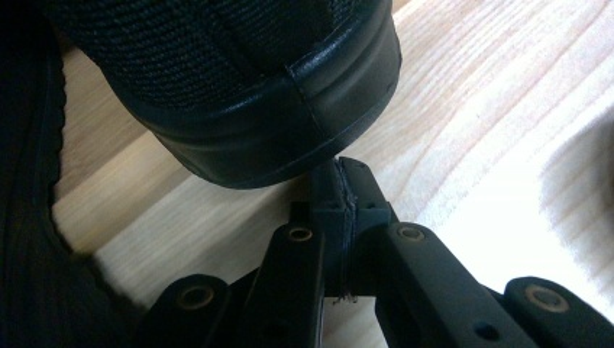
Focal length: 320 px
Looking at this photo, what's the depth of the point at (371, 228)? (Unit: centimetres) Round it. 8 centimetres
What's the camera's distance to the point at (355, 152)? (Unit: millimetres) 115 millimetres
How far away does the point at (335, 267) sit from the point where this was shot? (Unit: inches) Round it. 3 inches
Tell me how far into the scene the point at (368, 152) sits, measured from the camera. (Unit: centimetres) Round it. 11 centimetres
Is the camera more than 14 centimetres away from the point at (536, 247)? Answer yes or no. no
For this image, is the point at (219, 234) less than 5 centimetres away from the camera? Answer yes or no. no
